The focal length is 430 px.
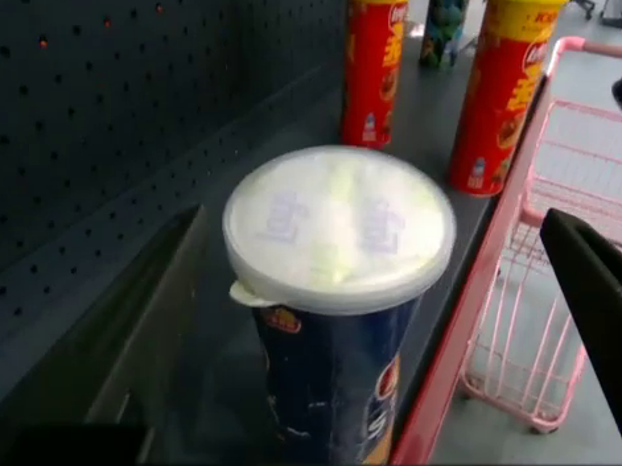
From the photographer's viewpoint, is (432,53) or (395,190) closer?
(395,190)

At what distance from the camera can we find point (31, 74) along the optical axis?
320mm

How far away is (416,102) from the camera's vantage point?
0.658 meters

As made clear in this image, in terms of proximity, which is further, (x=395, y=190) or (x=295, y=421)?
(x=295, y=421)

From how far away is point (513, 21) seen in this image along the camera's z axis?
381mm

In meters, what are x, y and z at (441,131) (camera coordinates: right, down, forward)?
(0.177, -0.137, 0.586)

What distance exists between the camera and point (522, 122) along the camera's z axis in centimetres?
44.1

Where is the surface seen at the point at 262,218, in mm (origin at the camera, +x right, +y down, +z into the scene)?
(-14, -4, 126)

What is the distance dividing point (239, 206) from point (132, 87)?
1.027 ft

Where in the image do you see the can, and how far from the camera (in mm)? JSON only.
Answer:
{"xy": [340, 234], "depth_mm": 120}

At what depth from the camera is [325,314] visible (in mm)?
121

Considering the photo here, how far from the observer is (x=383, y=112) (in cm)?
53.1

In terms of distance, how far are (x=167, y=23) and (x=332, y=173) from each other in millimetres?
339

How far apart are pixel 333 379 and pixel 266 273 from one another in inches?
2.05

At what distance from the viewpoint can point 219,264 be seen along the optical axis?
40.9 cm

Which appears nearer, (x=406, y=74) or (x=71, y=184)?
(x=71, y=184)

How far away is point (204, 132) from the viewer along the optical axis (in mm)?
479

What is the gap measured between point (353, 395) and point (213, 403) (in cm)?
18.7

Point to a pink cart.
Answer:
[609, 229]
